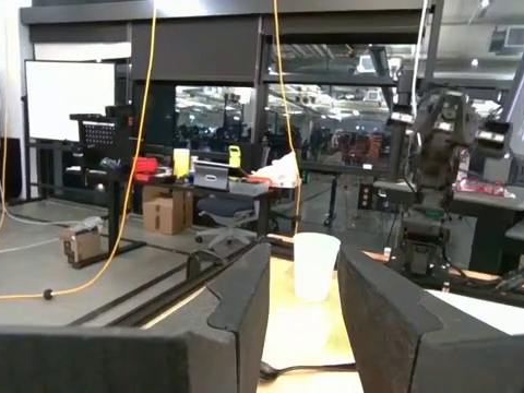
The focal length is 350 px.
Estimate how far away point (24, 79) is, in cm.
388.0
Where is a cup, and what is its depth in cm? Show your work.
Position in the image: (314, 268)
Opposite edges: (316, 233), (316, 301)
Size in the image = 301 − 233 = 68 px
Physical size ≈ 12.1 cm
Distance = focal length × physical size ÷ size in the image = 350 × 12.1 ÷ 68 = 62.3 cm
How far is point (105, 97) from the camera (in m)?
3.538
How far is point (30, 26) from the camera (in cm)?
392.9
